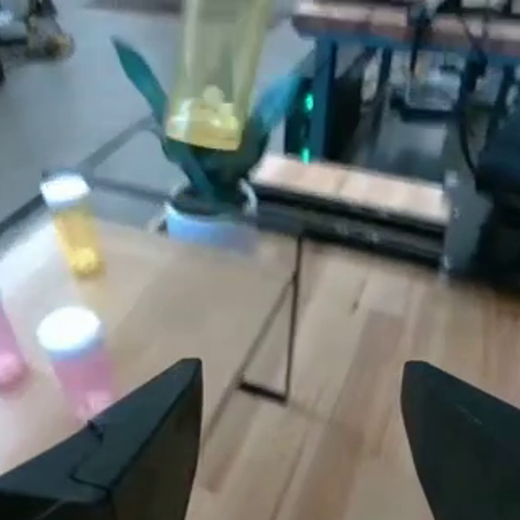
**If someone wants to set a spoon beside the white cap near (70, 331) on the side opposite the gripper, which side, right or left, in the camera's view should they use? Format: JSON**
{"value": "left"}

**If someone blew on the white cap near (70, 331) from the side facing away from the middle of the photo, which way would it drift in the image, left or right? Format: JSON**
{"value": "right"}

